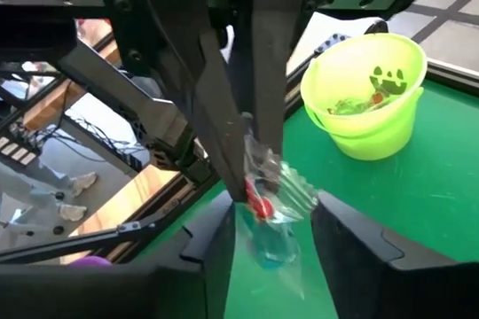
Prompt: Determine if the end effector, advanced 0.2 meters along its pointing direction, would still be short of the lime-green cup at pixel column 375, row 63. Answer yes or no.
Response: yes

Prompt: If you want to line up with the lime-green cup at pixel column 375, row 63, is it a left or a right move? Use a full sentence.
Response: To grasp the lime-green cup at pixel column 375, row 63, the jaws have to slide right.

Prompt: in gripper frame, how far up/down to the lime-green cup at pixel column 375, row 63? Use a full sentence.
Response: The up/down offset of the lime-green cup at pixel column 375, row 63 from the tool axis, in the tool frame, is 0.040 meters up.

